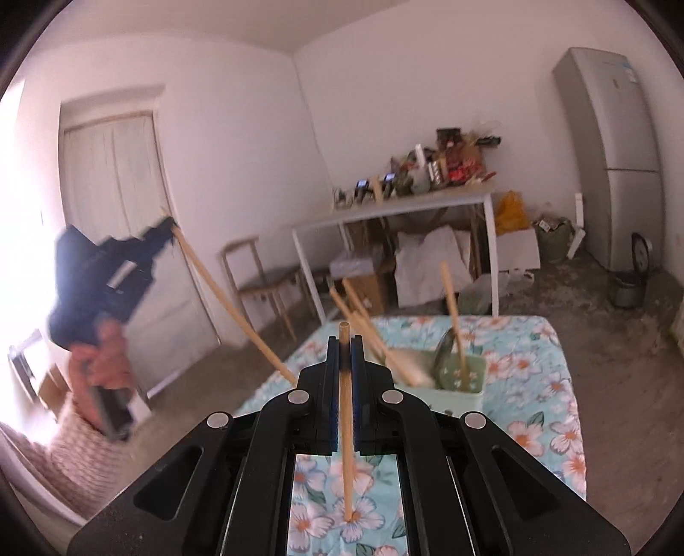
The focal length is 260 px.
What is the depth value of the white table @ 411,205? Answer in a sentence. I'd say 1.15 meters.
Tell me by how much the flowered cloth @ 535,385 is farther from the camera than the green basket @ 466,385. Answer in a sentence. That's about 0.06 meters.
Which of these is closer to the viewer: pixel 240,84 or pixel 555,280? Answer in a sentence. It's pixel 555,280.
What's the z-distance of pixel 536,241 from the camera? Answer in a sentence. That's 1.55 meters.
Checking: how far is pixel 243,343 from my camera right now? Tell me briefly. Estimated at 1.82 meters.
